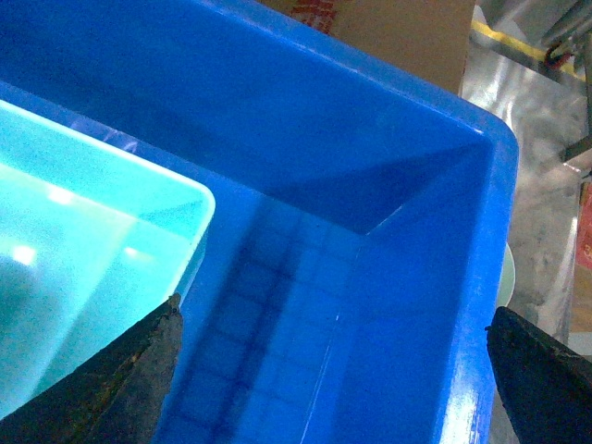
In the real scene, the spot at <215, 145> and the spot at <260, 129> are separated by 5.3 centimetres, point to point.
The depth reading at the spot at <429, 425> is 14.0 centimetres.
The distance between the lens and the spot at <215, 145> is 26.8 centimetres.
